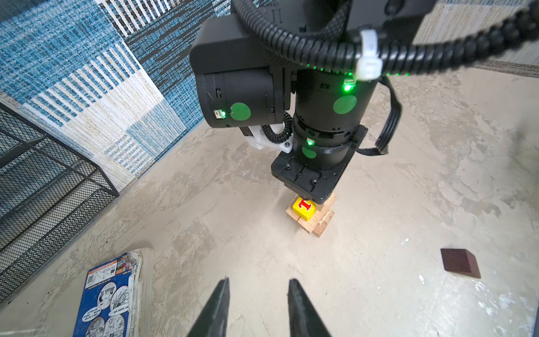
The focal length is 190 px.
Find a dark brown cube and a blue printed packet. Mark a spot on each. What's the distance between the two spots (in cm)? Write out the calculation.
Dark brown cube: at (461, 263), depth ≈ 26.7 cm
Blue printed packet: at (107, 294), depth ≈ 34.3 cm
Offset across the image ≈ 56.8 cm
Depth offset = 34.3 - 26.7 = 7.6 cm
Total distance = sqrt(offset across the image^2 + depth offset^2) = sqrt(56.8^2 + 7.6^2) = 57.3 cm
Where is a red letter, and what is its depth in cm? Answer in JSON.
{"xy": [304, 206], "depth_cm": 29.6}
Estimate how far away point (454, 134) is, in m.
0.384
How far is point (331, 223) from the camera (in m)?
0.347
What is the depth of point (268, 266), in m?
0.333
